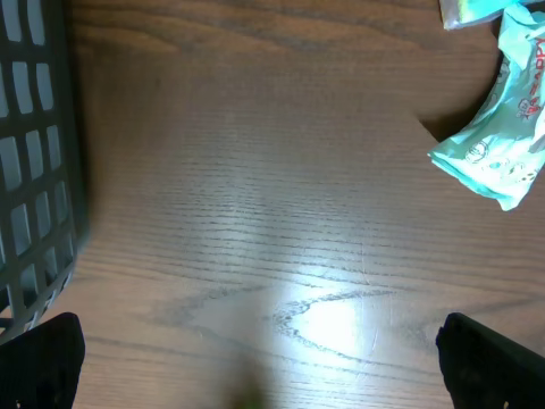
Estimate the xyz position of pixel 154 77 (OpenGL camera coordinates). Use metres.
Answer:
(-0.083, 0.090, -0.258)

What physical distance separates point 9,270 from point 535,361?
21.5 cm

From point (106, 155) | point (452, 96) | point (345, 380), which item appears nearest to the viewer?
point (452, 96)

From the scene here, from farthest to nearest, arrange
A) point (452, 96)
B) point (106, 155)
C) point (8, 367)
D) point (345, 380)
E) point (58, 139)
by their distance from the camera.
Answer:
point (345, 380), point (106, 155), point (452, 96), point (58, 139), point (8, 367)

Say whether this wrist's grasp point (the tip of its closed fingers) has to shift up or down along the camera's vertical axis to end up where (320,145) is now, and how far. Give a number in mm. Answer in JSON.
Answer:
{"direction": "up", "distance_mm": 76}

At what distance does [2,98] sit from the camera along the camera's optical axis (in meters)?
0.172

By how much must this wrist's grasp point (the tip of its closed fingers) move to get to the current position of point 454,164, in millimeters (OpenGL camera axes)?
(116, 59, -134)

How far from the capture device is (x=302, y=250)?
11.56 inches

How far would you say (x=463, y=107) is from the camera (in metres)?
0.253

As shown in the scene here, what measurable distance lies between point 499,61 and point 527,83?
3.4 cm

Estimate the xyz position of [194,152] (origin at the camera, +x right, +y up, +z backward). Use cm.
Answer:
(-5.8, 3.9, -27.3)

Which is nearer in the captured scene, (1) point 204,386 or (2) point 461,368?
(2) point 461,368

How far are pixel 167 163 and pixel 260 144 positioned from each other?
72 mm

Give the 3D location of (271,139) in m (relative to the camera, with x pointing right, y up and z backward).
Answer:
(-0.001, 0.047, -0.267)

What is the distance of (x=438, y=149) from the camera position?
23.2 centimetres

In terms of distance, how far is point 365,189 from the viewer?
275 millimetres

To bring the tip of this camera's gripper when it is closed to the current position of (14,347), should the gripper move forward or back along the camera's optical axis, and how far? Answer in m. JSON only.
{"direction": "back", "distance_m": 0.023}

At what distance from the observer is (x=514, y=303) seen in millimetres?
298

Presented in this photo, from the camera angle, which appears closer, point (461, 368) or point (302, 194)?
point (461, 368)

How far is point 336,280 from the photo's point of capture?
0.300 meters

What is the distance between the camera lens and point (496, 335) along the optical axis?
0.262 ft

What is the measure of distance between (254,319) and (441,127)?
20.9 cm

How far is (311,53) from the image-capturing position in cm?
24.7

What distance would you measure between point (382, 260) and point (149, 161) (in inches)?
7.72

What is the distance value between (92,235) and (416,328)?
0.920 ft

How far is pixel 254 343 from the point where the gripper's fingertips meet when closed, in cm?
24.7
